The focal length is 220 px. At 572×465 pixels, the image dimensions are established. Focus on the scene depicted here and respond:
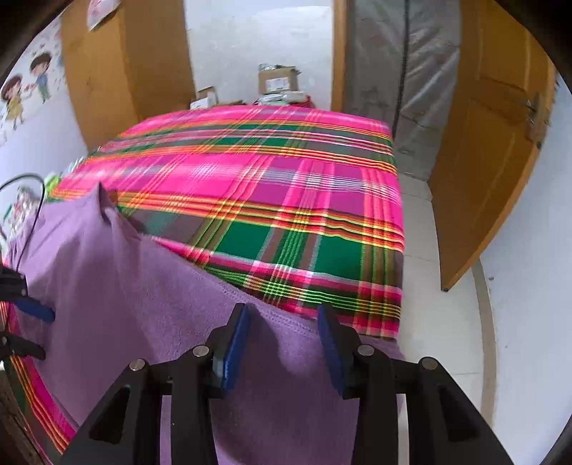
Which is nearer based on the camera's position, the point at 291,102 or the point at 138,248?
the point at 138,248

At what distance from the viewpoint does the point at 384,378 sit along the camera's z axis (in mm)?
59

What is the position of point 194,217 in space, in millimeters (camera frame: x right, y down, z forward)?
(-89, -33, 203)

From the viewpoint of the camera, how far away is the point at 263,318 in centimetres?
12.2

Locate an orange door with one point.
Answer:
[493,161]

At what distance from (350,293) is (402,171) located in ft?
5.851

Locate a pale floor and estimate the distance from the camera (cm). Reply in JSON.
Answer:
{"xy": [447, 322], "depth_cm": 76.8}

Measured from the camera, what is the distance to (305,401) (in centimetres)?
9.6

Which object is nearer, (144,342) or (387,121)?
(144,342)

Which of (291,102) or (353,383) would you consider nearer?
(353,383)

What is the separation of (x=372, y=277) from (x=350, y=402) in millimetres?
91

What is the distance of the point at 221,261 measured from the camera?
0.168 metres

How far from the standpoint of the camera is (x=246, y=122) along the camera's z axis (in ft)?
1.269

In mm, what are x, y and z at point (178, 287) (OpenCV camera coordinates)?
(-72, 25, 137)

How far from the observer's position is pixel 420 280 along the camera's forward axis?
925 mm

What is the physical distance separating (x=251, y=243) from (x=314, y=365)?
0.108m

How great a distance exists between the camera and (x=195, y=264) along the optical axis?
0.550 feet

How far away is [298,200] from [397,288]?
0.406ft

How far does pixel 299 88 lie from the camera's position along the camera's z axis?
1049 mm
